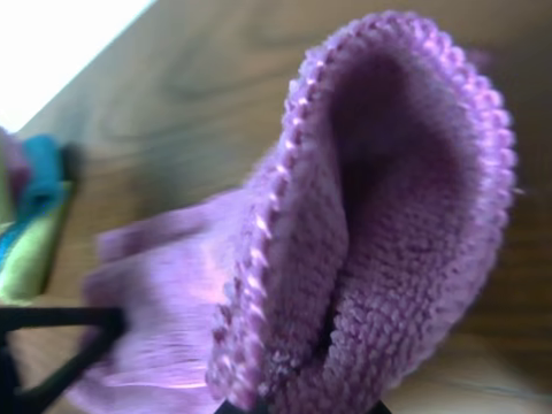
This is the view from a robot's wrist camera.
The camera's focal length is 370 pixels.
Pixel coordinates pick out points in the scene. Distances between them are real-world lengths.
[request] What distance is there between the point at (473,343) and the point at (526,381)? Tell me briefly.
[reply] Somewhere around 16 mm.
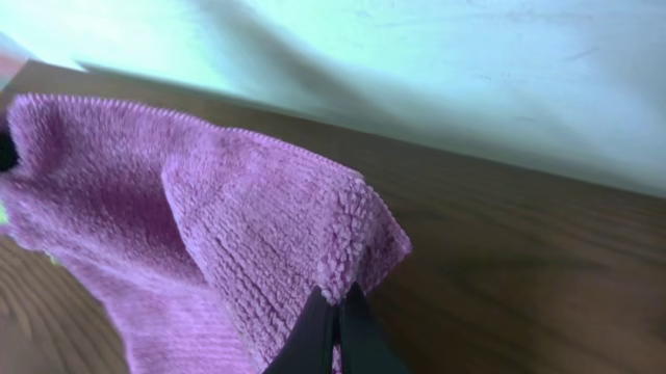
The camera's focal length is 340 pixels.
[request] What distance is there between the point at (575,260) and the point at (498,71)? Tell me briefly.
[reply] Somewhere around 152 mm.
